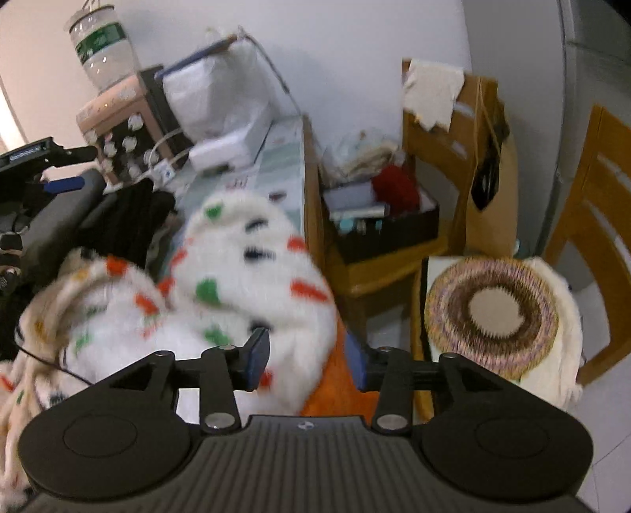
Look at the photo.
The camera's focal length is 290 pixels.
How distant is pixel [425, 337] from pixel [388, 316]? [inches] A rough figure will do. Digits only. 20
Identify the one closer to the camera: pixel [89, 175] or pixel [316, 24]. pixel [89, 175]
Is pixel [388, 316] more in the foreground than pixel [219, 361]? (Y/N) N
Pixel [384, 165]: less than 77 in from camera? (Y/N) Y
